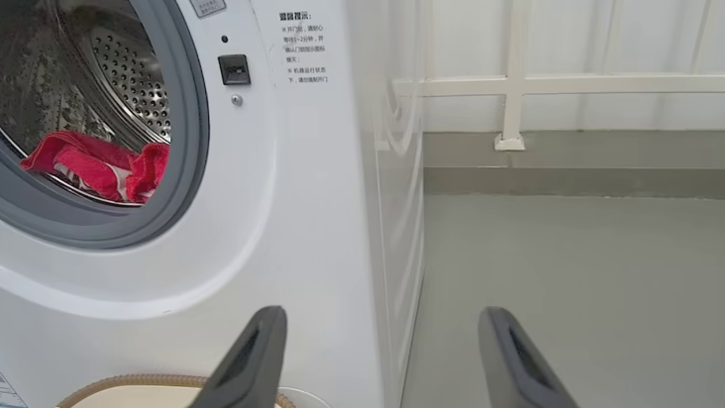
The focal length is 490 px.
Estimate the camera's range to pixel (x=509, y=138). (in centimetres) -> 136.2
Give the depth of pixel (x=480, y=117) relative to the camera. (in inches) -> 56.8
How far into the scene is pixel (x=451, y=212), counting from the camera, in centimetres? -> 120.5
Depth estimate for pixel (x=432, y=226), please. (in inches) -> 45.2
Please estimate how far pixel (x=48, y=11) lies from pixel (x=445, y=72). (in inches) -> 36.1
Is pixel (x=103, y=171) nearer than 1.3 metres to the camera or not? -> yes
